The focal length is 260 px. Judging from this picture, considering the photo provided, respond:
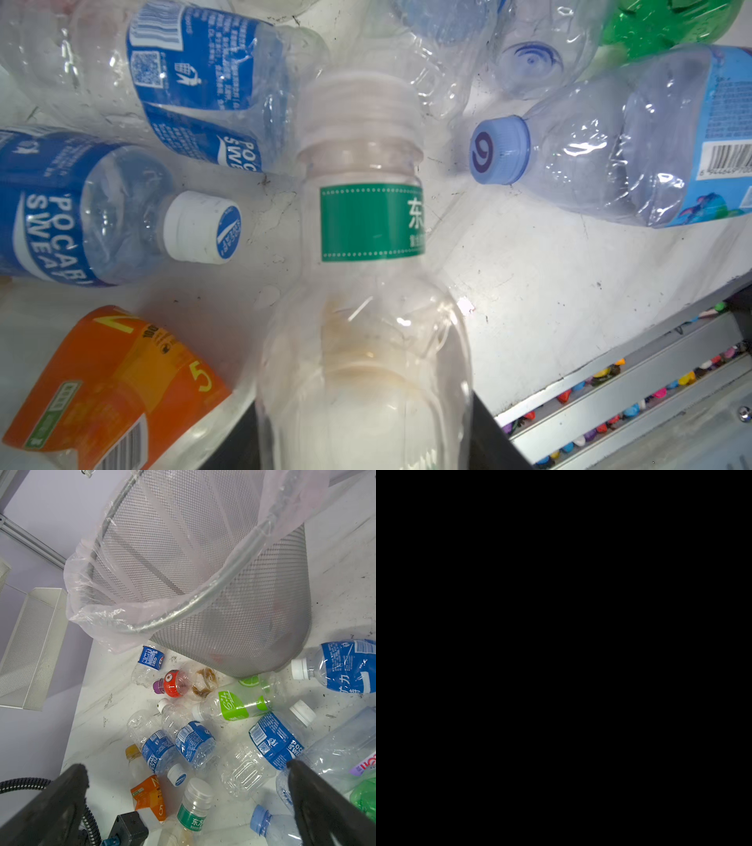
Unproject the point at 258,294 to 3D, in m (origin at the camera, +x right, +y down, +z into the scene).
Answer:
(-0.066, 0.035, 0.159)

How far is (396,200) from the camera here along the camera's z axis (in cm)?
7.0

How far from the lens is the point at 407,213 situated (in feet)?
0.235

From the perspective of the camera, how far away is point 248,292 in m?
0.158

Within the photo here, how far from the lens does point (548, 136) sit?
13.4 centimetres

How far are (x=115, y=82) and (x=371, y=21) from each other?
5.45 inches

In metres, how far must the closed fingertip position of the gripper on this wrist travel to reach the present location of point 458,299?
0.094

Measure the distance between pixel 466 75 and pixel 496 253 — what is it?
0.110 m

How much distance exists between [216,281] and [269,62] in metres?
0.116

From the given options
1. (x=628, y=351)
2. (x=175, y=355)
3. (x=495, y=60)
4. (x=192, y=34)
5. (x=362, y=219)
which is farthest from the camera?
(x=628, y=351)

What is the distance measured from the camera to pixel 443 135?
170 mm

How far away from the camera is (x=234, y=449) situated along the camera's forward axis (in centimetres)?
6.0

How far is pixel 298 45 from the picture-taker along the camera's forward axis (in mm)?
107

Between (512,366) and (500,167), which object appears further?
(512,366)

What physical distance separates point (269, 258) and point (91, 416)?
107 mm

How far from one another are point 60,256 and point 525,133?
20.1cm

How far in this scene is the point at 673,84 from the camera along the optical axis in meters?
0.131

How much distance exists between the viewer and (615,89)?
13.5 centimetres

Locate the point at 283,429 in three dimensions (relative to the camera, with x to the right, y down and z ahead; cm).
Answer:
(-2.1, 4.4, 6.3)

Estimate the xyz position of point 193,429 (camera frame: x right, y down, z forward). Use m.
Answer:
(-0.078, 0.083, 0.117)

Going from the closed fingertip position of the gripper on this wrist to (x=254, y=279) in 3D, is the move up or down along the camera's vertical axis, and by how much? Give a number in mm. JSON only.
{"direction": "up", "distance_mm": 24}

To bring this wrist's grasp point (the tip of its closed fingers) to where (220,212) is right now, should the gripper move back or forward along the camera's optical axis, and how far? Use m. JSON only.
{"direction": "forward", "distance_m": 0.025}

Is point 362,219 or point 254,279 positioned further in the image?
point 254,279

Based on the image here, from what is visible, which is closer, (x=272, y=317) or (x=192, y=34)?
(x=192, y=34)

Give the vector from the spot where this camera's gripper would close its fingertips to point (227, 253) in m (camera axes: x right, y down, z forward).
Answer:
(-0.068, -0.041, 0.035)

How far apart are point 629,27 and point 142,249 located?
0.955 feet

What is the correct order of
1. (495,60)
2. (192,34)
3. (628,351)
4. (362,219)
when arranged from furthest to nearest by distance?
(628,351)
(495,60)
(192,34)
(362,219)
